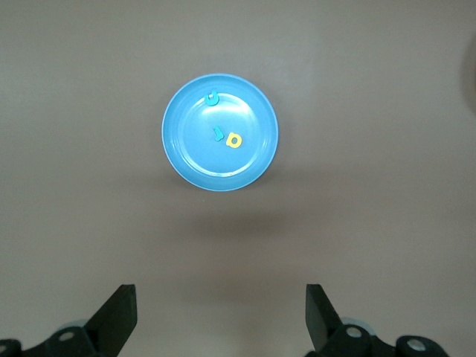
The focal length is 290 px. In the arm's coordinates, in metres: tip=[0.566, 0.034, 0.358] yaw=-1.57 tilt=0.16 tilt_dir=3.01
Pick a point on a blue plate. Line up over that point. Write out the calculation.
Blue plate: pixel (220, 123)
Spot straight below the gripper: (238, 165)
Offset right in the picture ≈ -0.031 m
Offset up in the picture ≈ 0.076 m
Picture right, in the arm's axes = (cos(yaw), sin(yaw)) = (cos(-1.57), sin(-1.57)) = (0.001, -1.000)
Picture up, in the arm's axes = (-sin(yaw), cos(yaw)) = (1.000, 0.001)
Move = offset right × picture right + offset up × picture up = -0.031 × (0.001, -1.000) + 0.076 × (1.000, 0.001) = (0.076, 0.031) m
Goal = tip + move = (0.566, 0.034) + (0.076, 0.031) = (0.642, 0.065) m
Distance to move = √(0.076² + 0.031²) = 0.082 m
Lined up to begin with (within 0.02 m)? 0.082 ≥ 0.02, so no
